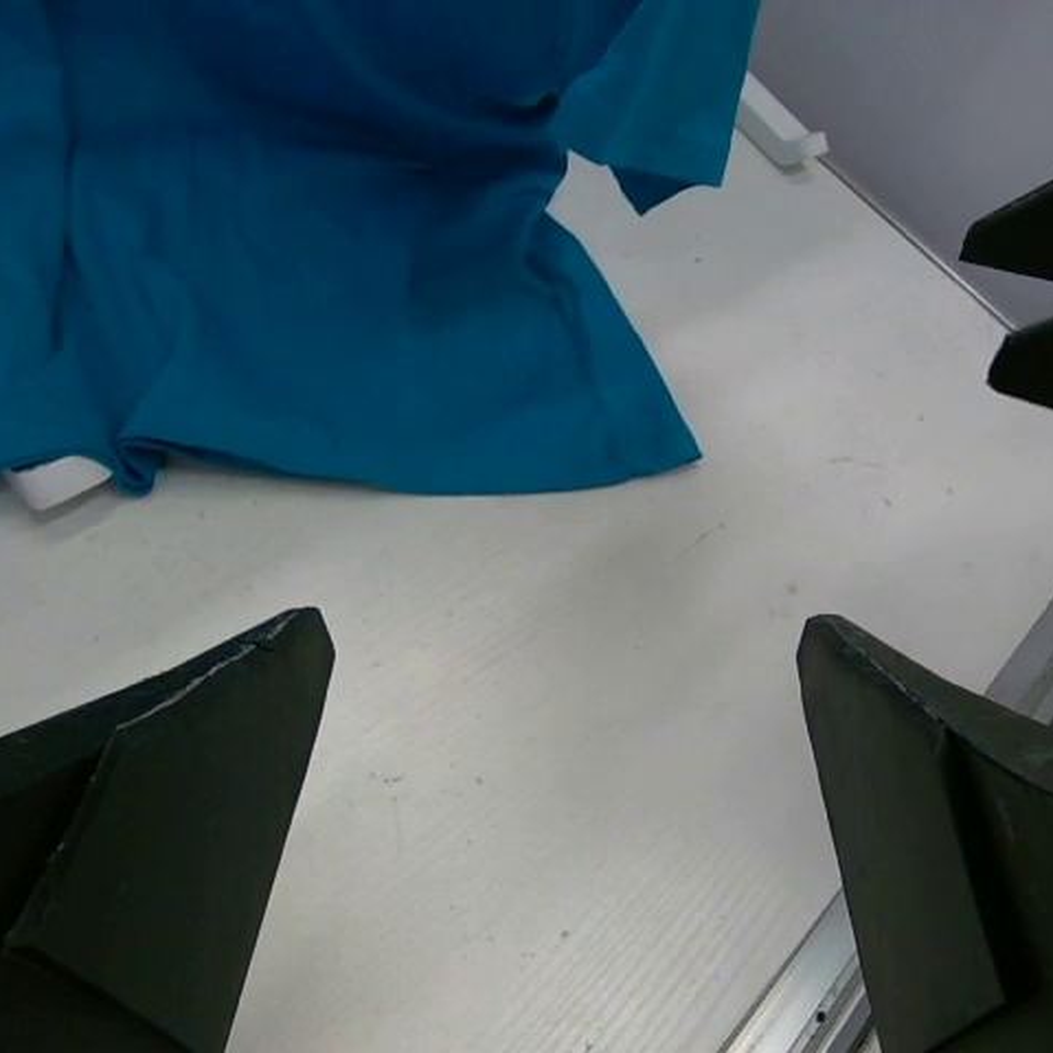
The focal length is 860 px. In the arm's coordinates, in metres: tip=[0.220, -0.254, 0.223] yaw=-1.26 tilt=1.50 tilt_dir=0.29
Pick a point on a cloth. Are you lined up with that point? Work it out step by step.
Cloth: at (224, 231)
Where the gripper would land, going straight down: (384, 893)
Error right in the picture ≈ -0.128 m
Error up in the picture ≈ 0.299 m
Picture right, in the arm's axes = (cos(yaw), sin(yaw)) = (cos(-1.26), sin(-1.26)) = (0.306, -0.952)
Picture up, in the arm's axes = (-sin(yaw), cos(yaw)) = (0.952, 0.306)
Move = error right × picture right + error up × picture up = -0.128 × (0.306, -0.952) + 0.299 × (0.952, 0.306) = (0.245, 0.213) m
Goal = tip + move = (0.220, -0.254) + (0.245, 0.213) = (0.465, -0.041) m
Distance to move = √(0.245² + 0.213²) = 0.325 m
Lined up (within 0.02 m)? 0.325 ≥ 0.02, so no
